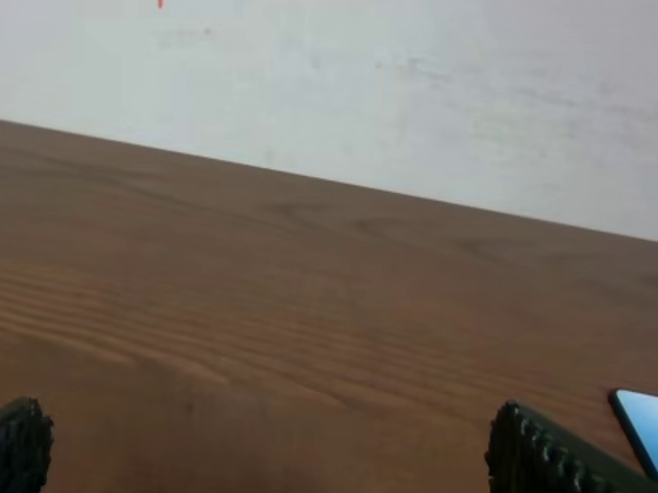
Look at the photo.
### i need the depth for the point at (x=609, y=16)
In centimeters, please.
53.3 cm, roughly.

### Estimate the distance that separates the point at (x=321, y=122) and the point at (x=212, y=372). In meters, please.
My estimate is 0.354 m.

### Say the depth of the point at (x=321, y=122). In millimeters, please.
I'd say 585 mm.

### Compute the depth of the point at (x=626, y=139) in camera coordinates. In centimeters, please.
59.6 cm from the camera.

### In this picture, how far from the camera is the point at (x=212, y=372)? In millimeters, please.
About 319 mm from the camera.

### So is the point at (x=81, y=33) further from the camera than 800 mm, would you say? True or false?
False

